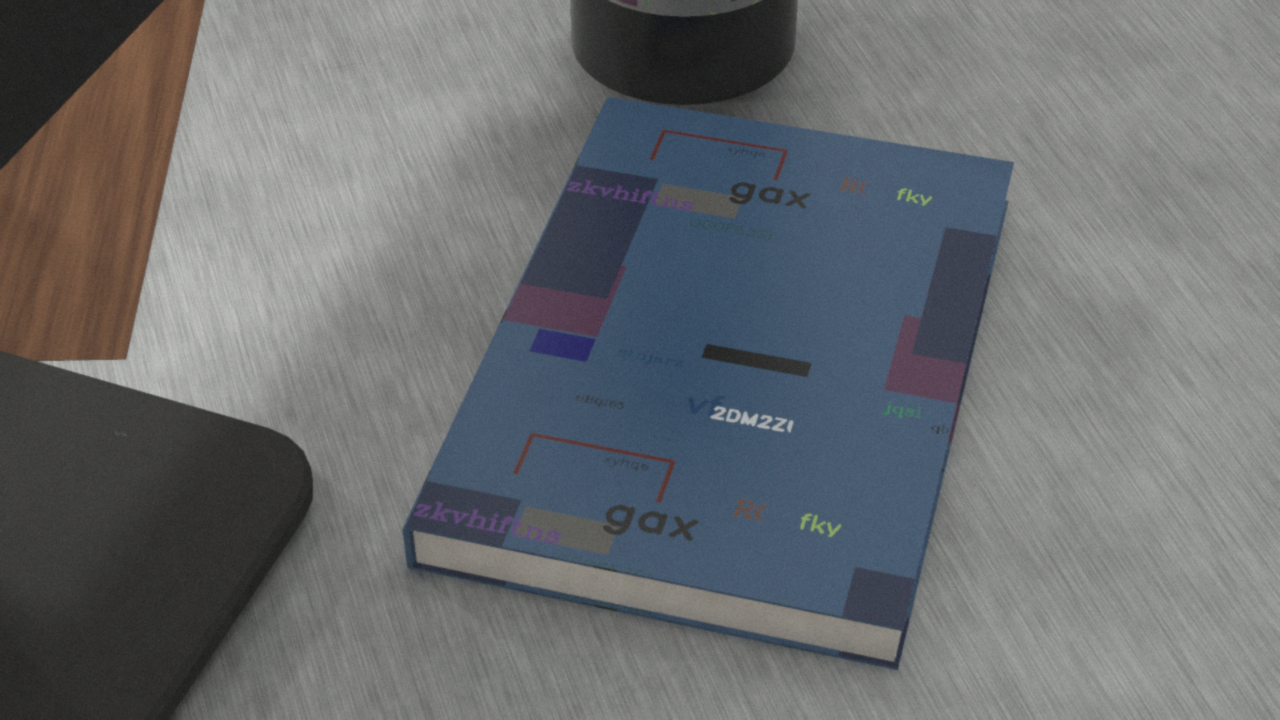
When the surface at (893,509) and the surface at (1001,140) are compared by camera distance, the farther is the surface at (1001,140).
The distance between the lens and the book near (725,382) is 0.677 m.
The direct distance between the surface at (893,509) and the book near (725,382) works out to 0.072 m.
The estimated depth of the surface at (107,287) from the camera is 0.739 m.
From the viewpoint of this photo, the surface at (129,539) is 0.642 m away.
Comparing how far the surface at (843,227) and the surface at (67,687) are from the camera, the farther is the surface at (843,227).
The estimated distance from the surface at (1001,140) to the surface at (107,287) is 0.326 m.
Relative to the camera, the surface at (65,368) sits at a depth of 0.710 m.
